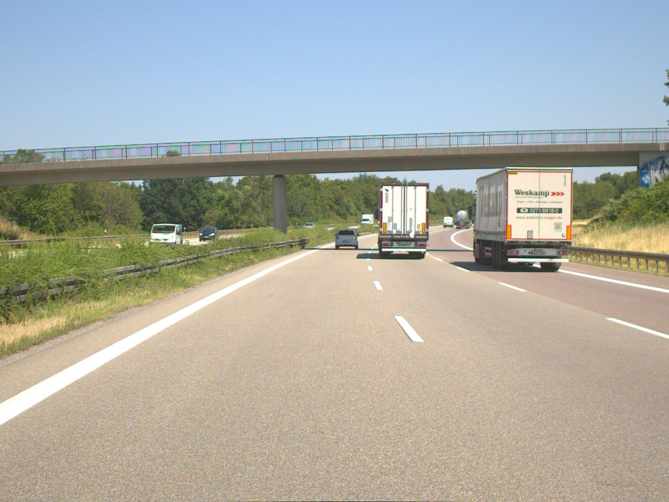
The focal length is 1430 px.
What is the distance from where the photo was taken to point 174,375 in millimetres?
14788

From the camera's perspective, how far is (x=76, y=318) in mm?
23023

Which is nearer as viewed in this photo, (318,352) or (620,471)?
(620,471)

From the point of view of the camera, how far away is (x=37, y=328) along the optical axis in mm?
20407

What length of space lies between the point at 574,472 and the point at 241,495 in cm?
225

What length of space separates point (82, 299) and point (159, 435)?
15.4m

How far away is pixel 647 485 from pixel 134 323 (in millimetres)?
14815

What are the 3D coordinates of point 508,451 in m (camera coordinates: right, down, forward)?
(1.20, 1.37, 9.87)

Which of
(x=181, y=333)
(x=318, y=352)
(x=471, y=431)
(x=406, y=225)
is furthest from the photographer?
(x=406, y=225)

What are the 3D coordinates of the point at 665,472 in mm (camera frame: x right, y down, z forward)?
(2124, 1406, 9190)

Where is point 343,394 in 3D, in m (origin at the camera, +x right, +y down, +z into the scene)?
(0.08, 1.31, 13.26)

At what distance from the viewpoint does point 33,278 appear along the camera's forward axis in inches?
912

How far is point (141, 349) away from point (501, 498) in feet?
34.4

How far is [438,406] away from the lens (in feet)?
40.7

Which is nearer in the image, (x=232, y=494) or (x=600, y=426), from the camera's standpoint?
(x=232, y=494)

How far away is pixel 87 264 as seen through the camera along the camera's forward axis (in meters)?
27.9

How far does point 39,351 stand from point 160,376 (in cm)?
393

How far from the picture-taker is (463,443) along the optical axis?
1032 cm

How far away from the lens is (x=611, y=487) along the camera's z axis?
8.56m

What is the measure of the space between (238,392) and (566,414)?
314cm

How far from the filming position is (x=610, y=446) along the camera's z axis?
10200 mm

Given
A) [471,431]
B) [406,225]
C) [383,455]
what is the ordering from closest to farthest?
[383,455] < [471,431] < [406,225]

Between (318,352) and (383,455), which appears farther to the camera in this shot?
(318,352)
